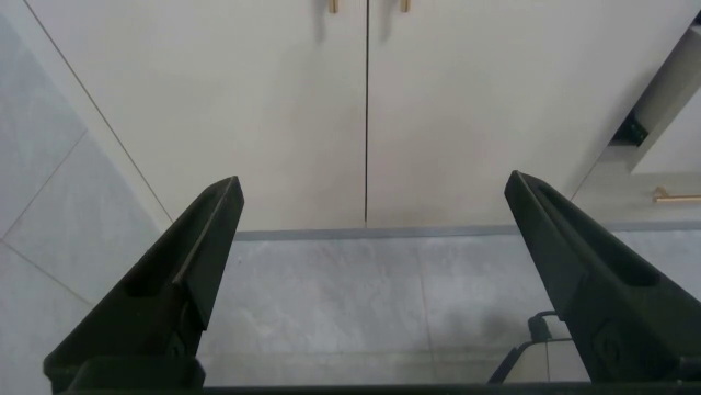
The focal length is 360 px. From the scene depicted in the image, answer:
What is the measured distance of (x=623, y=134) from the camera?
56.8 centimetres

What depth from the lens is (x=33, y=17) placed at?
1.315 ft

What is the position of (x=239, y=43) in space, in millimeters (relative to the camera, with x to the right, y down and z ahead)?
(-134, -192, 434)

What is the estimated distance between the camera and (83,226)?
1.705 ft

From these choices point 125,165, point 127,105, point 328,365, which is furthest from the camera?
point 328,365

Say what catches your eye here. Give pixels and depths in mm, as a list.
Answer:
- cabinet doors (367, 110): 517 mm

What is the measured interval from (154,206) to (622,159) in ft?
2.713

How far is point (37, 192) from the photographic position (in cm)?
44.7

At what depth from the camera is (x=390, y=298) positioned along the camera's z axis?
738mm

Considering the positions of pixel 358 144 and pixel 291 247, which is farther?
pixel 291 247

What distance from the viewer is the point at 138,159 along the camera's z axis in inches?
22.12

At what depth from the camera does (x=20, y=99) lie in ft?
1.377

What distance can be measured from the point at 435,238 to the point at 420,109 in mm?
399

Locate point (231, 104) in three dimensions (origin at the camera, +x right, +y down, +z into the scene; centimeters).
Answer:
(-16.4, -13.5, 49.9)

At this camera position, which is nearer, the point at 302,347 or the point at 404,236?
the point at 302,347

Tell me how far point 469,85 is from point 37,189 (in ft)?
1.897

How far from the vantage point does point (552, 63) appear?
47.2cm

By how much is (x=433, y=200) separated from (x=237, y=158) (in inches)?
14.12
